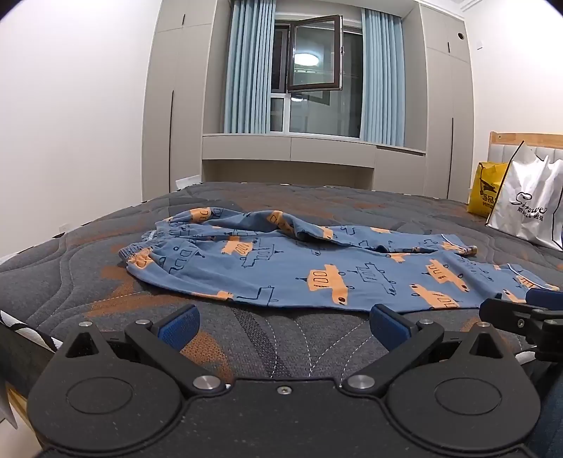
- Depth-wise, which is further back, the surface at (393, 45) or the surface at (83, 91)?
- The surface at (393, 45)
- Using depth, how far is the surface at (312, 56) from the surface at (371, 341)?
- 2.91 meters
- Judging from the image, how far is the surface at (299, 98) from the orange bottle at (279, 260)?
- I don't see the orange bottle anywhere in the frame.
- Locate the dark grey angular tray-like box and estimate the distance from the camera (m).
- I don't see a dark grey angular tray-like box.
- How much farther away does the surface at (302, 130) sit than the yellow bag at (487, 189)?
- 1.73 meters
